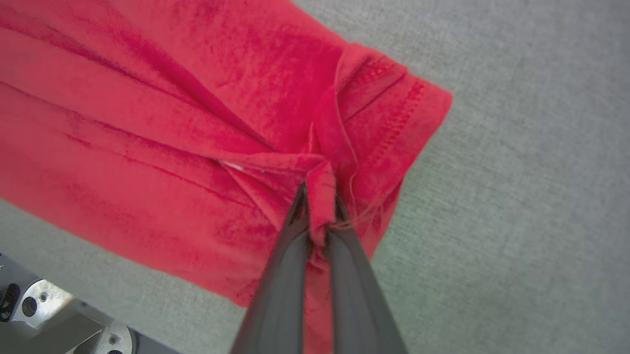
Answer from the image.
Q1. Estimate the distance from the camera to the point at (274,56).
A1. The depth is 95mm.

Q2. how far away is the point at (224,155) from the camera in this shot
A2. The camera is 96mm from the point at (224,155).

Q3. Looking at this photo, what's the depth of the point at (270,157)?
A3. I'd estimate 93mm.

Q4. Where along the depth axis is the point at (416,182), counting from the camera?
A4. It's 106mm away.

